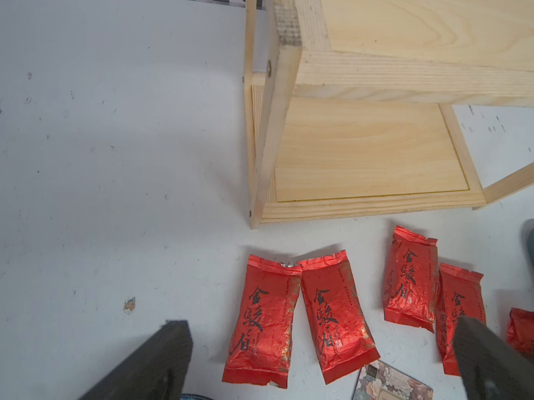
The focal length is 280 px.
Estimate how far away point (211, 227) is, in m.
0.293
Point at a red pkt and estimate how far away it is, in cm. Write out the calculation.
Location: (258, 362)
Edges: (238, 318), (291, 330)
Apparent size = sqrt((291 - 238)^2 + (330 - 318)^2) = 54 px
Physical size ≈ 4.8 cm
Distance = focal length * physical size / apparent size = 280 * 4.8 / 54 = 24.9 cm
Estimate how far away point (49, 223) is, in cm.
26.0
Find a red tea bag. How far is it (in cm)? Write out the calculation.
Location: (411, 265)
Edges: (385, 275), (437, 281)
Apparent size = sqrt((437 - 385)^2 + (281 - 275)^2) = 52 px
Physical size ≈ 5.6 cm
Distance = focal length * physical size / apparent size = 280 * 5.6 / 52 = 30.2 cm
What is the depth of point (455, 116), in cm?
41.8
